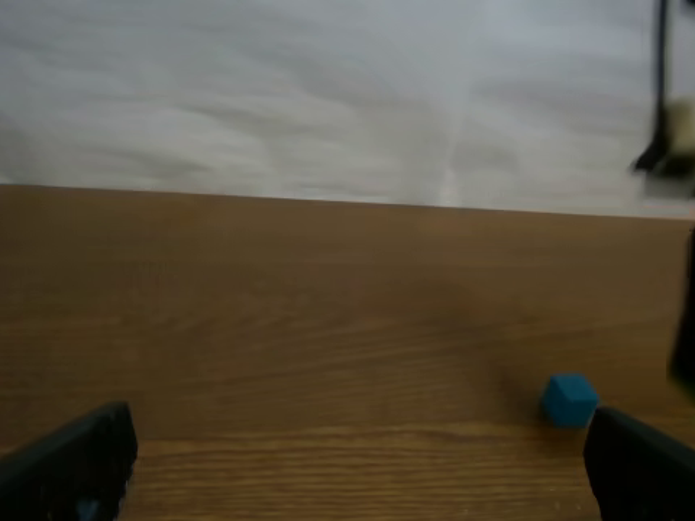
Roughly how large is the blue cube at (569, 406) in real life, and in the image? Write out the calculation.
True size ≈ 3.8 cm
Edge pixels: (568, 425), (573, 373)
Size in the image = √((573 - 568)² + (425 - 373)²) = 52 px
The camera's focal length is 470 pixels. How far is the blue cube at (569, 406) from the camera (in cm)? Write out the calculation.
Depth = focal length × true size / size in the image = 470 × 3.8 / 52 = 34.3 cm
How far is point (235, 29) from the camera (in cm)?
52.4
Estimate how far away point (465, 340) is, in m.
0.416
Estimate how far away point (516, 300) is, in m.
0.486
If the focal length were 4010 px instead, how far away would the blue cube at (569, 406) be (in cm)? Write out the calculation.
Depth = focal length × true size / size in the image = 4010 × 3.8 / 52 = 293.0 cm
